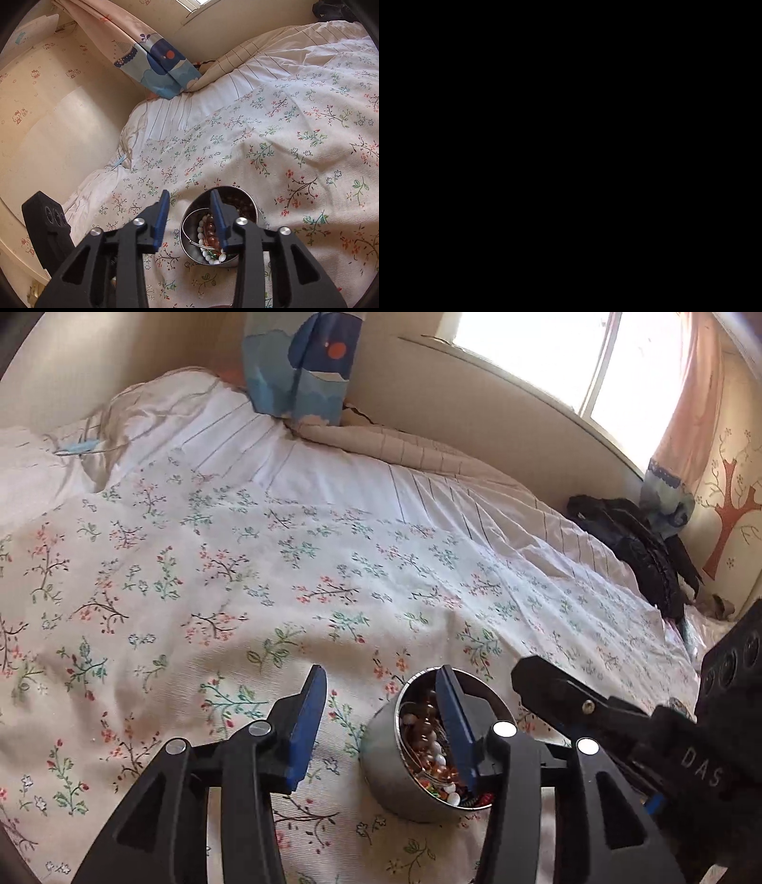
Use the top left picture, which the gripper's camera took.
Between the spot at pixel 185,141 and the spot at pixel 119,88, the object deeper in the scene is the spot at pixel 119,88.
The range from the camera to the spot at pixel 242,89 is 0.429m.
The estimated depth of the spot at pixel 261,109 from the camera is 0.290m.
